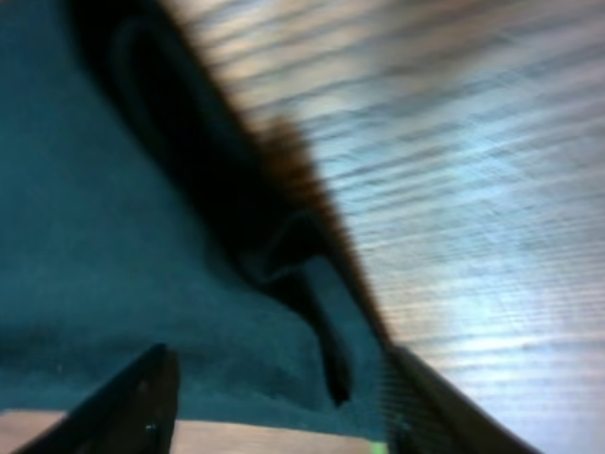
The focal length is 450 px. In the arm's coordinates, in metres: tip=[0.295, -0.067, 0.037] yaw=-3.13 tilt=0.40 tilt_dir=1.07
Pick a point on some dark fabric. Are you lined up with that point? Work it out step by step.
Dark fabric: at (32, 261)
Spot straight below the gripper: (309, 223)
Offset right in the image ≈ -0.097 m
Offset up in the image ≈ -0.035 m
Image right, in the arm's axes = (cos(yaw), sin(yaw)) = (cos(-3.13), sin(-3.13)) = (-1.000, -0.012)
Image up, in the arm's axes = (-sin(yaw), cos(yaw)) = (0.012, -1.000)
Move = offset right * image right + offset up * image up = -0.097 * (-1.000, -0.012) + (-0.035) * (0.012, -1.000) = (0.097, 0.036) m
Goal = tip + move = (0.295, -0.067) + (0.097, 0.036) = (0.392, -0.031) m
Length of the move = sqrt(0.097^2 + 0.036^2) = 0.103 m
Lined up (within 0.02 m)? 0.103 >= 0.02, so no
